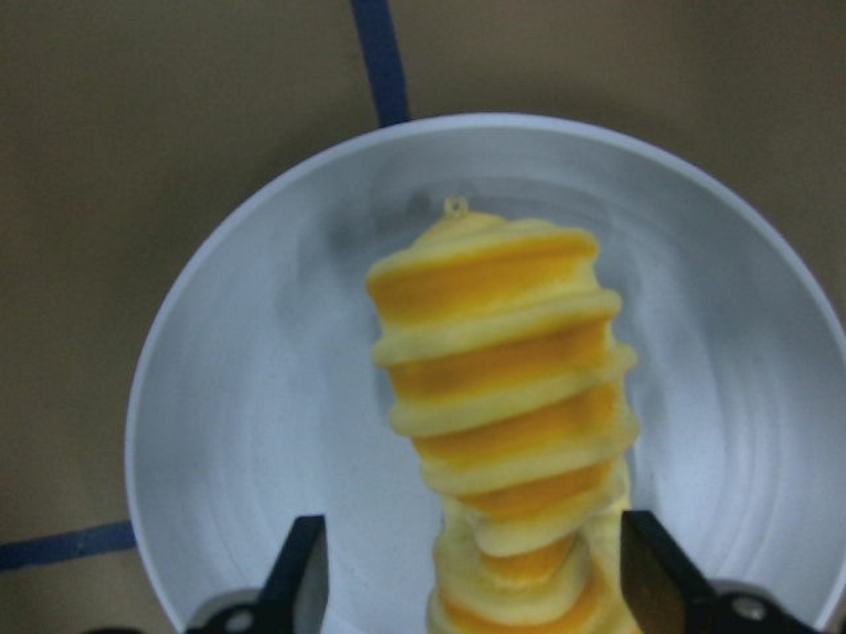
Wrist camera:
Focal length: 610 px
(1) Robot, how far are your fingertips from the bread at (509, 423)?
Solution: Right now, the bread at (509, 423) is 41mm from the gripper tips.
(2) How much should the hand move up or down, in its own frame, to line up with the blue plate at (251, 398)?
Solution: The gripper's vertical error to the blue plate at (251, 398), expressed in its own frame, is 31mm up.
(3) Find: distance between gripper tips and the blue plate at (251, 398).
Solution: Measured from the fingertips, the blue plate at (251, 398) is 79mm away.
